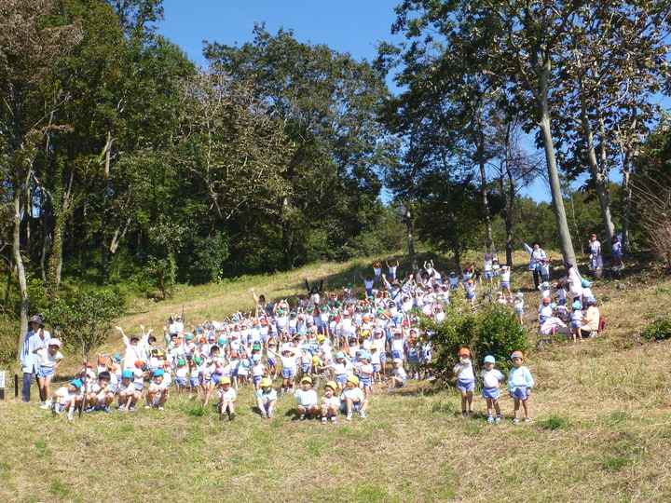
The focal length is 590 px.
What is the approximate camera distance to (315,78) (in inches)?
1613

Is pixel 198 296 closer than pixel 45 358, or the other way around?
pixel 45 358

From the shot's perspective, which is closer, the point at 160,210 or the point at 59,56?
the point at 59,56

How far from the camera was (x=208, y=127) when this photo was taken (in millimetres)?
37969

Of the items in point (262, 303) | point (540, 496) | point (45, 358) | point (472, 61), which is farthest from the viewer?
point (262, 303)

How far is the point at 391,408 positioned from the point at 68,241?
3305 centimetres

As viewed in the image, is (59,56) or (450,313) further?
(59,56)

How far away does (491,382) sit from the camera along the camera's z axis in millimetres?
11273

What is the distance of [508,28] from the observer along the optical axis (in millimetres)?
20688

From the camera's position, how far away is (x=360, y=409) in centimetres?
1299

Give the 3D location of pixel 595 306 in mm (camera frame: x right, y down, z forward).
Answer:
(7123, 1522, 16172)

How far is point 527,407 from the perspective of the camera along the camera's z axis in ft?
36.9

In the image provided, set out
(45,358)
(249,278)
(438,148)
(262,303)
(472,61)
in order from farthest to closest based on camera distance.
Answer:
1. (249,278)
2. (438,148)
3. (262,303)
4. (472,61)
5. (45,358)

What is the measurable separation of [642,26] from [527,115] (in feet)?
17.3

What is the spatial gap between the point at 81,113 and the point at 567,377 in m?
26.0

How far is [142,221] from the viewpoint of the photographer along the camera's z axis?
36.9 m

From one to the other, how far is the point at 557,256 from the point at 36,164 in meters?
27.4

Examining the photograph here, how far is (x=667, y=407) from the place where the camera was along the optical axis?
10914 mm

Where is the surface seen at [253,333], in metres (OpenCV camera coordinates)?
(-2.61, 2.61, 18.86)

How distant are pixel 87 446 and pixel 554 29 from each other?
19.5 meters

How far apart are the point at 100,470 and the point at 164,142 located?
2870 centimetres

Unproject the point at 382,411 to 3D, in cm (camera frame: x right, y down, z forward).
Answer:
(105, 356, 1314)

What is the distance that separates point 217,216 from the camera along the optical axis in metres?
40.5
